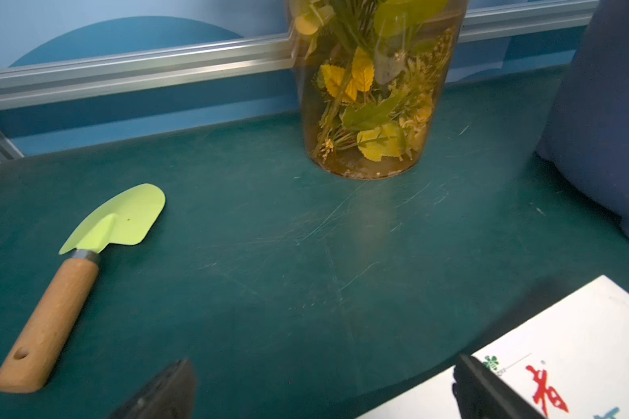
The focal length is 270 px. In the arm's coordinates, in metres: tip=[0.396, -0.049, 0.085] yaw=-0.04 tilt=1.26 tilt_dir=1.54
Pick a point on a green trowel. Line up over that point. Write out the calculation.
Green trowel: pixel (122, 219)
Going straight down, the gripper lands at: (331, 400)
Gap right in the image ~ -0.180 m
Gap up in the image ~ 0.122 m
Image right, in the arm's axes = (cos(yaw), sin(yaw)) = (cos(-0.04), sin(-0.04)) = (0.999, -0.040)
Image up, in the arm's axes = (-sin(yaw), cos(yaw)) = (0.040, 0.999)
Move = gap right * image right + gap up * image up = -0.180 * (0.999, -0.040) + 0.122 * (0.040, 0.999) = (-0.175, 0.129) m
Target = tip + move = (0.396, -0.049) + (-0.175, 0.129) = (0.221, 0.080) m
Length of the move = sqrt((-0.175)**2 + 0.129**2) = 0.217 m
Lined up already (within 0.02 m)? 0.217 >= 0.02, so no
